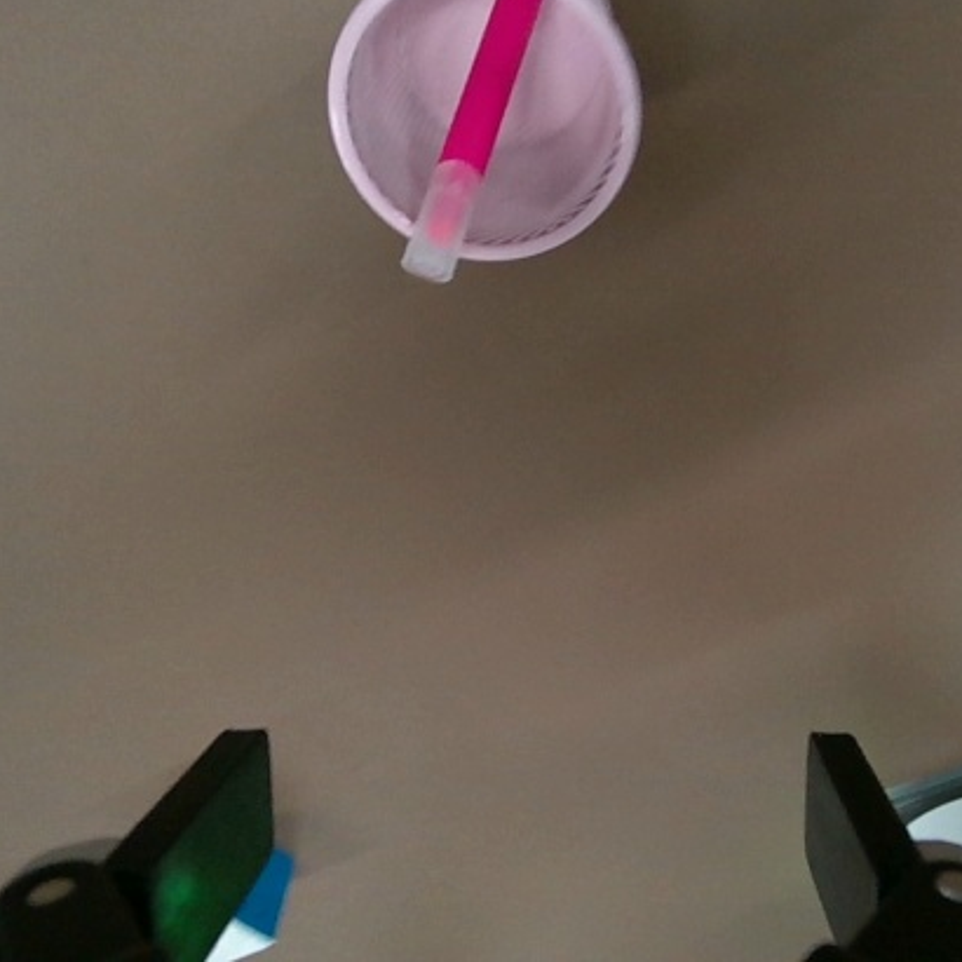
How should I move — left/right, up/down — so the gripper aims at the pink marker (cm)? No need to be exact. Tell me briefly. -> About 3 centimetres to the left and 13 centimetres up.
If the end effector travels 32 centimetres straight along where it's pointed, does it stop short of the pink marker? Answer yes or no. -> No.
